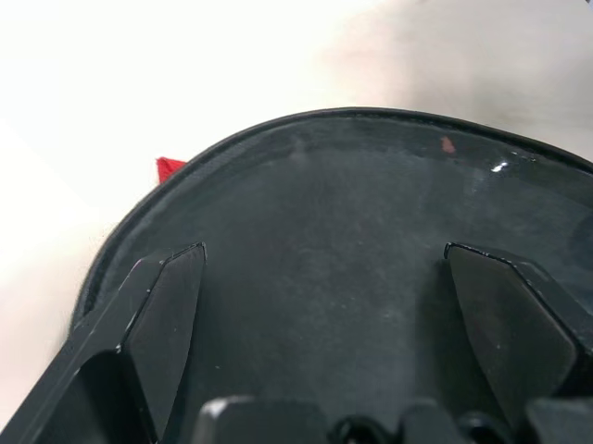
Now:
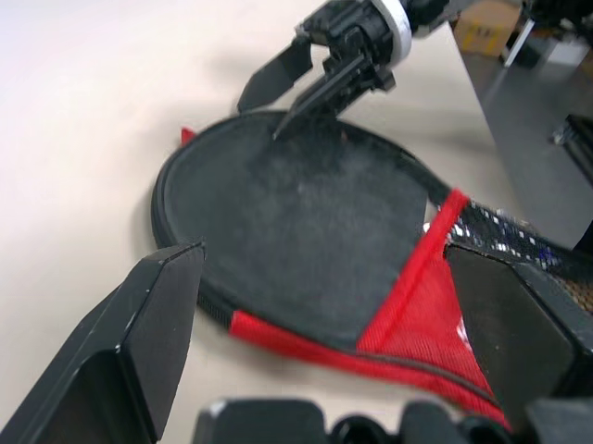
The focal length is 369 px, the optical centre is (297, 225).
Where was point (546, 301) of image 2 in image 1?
on the gripper
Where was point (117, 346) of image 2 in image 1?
on the gripper
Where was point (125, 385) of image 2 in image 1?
on the gripper
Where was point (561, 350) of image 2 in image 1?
on the gripper
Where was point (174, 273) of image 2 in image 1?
on the gripper
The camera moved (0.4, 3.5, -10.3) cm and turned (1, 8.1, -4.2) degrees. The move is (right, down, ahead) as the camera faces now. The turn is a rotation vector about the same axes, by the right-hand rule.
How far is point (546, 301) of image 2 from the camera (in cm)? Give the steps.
Match in image 1: it moves with the camera, so can't triangulate
Depth ≈ 6.6 cm
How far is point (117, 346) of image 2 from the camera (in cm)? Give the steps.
Match in image 1: it moves with the camera, so can't triangulate
Depth ≈ 5.9 cm
